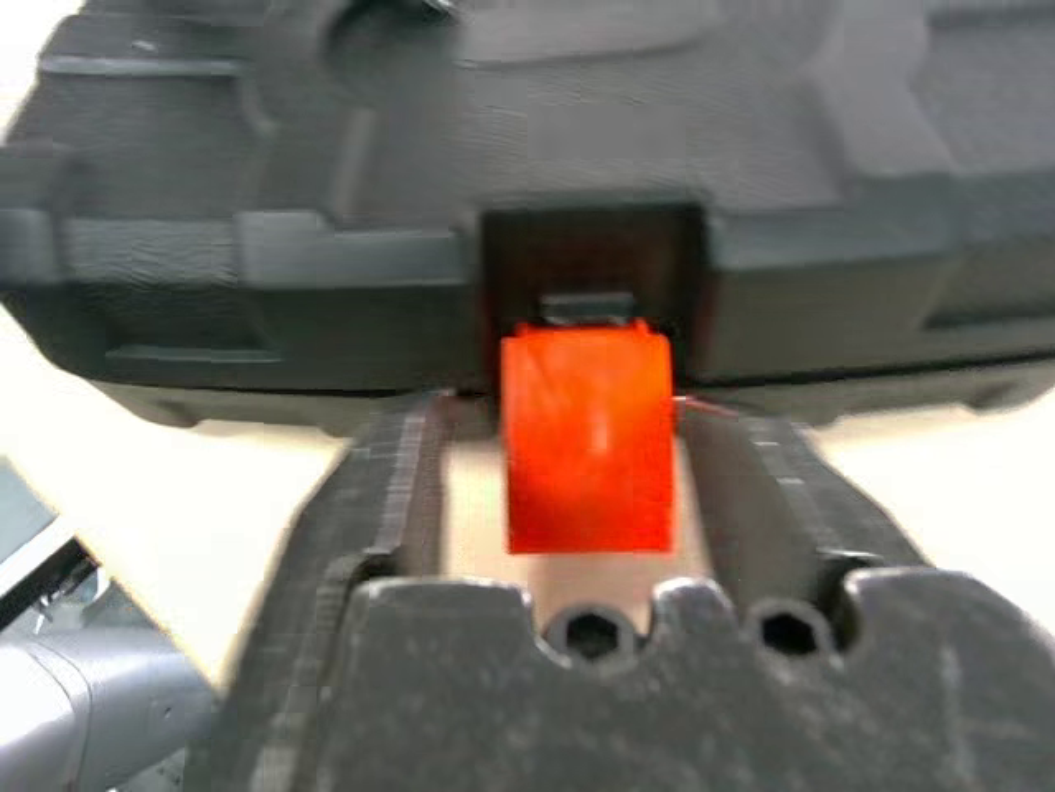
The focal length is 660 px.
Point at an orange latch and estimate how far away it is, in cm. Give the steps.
Location: (590, 433)
Edges: (585, 327), (591, 553)
Apparent span = sqrt((591 - 585)**2 + (553 - 327)**2) = 226 px
Actual span ~ 3.7 cm
Depth = focal length * actual span / apparent span = 660 * 3.7 / 226 = 10.8 cm
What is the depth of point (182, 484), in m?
0.14
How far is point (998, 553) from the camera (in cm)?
12.1
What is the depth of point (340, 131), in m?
0.12
